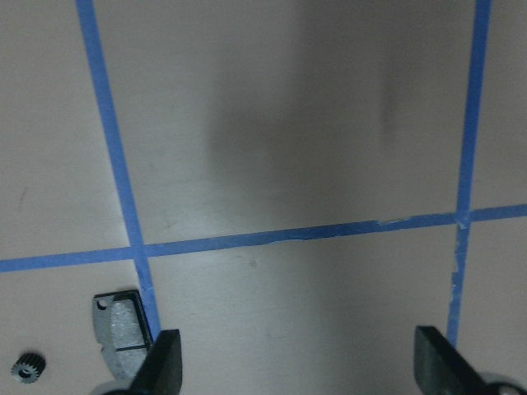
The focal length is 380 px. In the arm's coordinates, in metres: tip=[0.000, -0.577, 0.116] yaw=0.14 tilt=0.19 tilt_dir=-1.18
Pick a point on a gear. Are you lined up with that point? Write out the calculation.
Gear: at (30, 365)
Spot straight below the gripper: (275, 228)
Offset right in the image ≈ -0.195 m
Offset up in the image ≈ -0.105 m
Image right, in the arm's axes = (cos(yaw), sin(yaw)) = (cos(0.14), sin(0.14)) = (0.990, 0.140)
Image up, in the arm's axes = (-sin(yaw), cos(yaw)) = (-0.140, 0.990)
Move = offset right · image right + offset up · image up = -0.195 · (0.990, 0.140) + (-0.105) · (-0.140, 0.990) = (-0.178, -0.131) m
Target = tip + move = (0.000, -0.577) + (-0.178, -0.131) = (-0.178, -0.708) m
Distance to move = √((-0.178)² + (-0.131)²) = 0.221 m
Lined up (within 0.02 m)? 0.221 ≥ 0.02, so no
